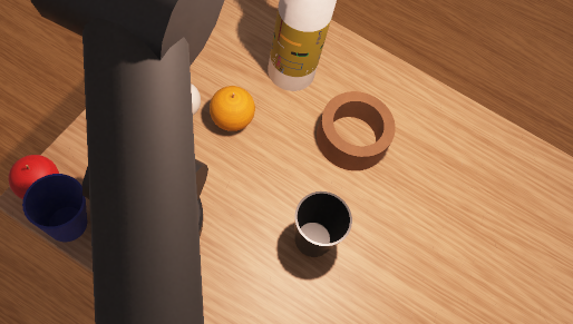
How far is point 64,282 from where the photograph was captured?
1.628m

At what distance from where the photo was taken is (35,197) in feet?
2.484

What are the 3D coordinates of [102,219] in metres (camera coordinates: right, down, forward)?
(-0.124, 0.039, 0.410)

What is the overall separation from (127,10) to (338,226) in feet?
1.595

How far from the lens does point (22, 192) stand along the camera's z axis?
0.779 metres

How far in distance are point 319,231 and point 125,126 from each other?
0.484 meters

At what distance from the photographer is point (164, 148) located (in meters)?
0.412

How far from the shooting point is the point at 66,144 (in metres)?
0.861

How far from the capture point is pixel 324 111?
34.69 inches

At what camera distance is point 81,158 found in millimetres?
855

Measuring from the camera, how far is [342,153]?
0.859 metres

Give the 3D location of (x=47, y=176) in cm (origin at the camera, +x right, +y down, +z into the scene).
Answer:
(-29.5, 1.8, 75.1)

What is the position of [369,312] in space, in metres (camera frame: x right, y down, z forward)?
(0.111, 0.200, 0.809)

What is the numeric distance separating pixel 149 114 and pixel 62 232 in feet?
1.327

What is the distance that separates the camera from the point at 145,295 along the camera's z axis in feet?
1.319
